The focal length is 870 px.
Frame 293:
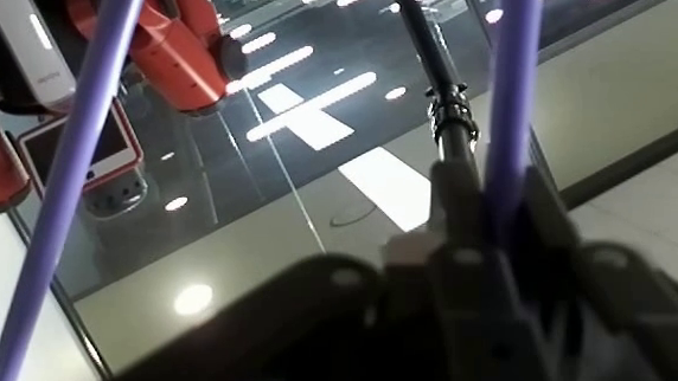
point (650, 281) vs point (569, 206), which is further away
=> Point (569, 206).
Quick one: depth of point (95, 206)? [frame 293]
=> Roughly 2.21 metres.
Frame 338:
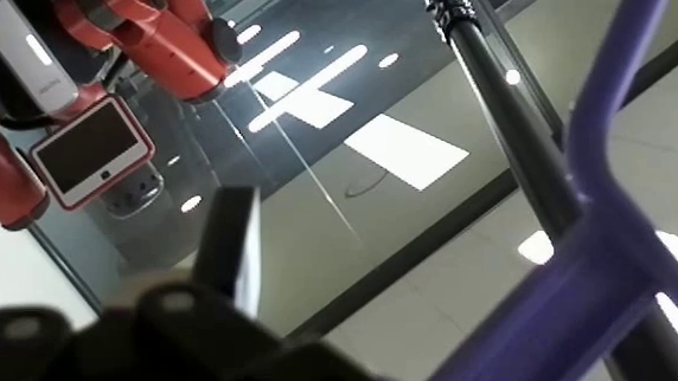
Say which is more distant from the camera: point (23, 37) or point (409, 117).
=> Point (409, 117).
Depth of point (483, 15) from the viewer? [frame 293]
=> Roughly 3.61 metres.
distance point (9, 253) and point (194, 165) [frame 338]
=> Roughly 1.48 metres.
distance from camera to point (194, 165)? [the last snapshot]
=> Roughly 3.92 metres.
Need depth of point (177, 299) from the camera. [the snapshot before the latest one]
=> Roughly 3.88 metres.
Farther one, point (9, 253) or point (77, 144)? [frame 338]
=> Point (9, 253).
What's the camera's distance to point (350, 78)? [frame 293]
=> Roughly 4.02 metres.
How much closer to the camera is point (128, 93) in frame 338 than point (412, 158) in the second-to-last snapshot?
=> 1.48 metres.
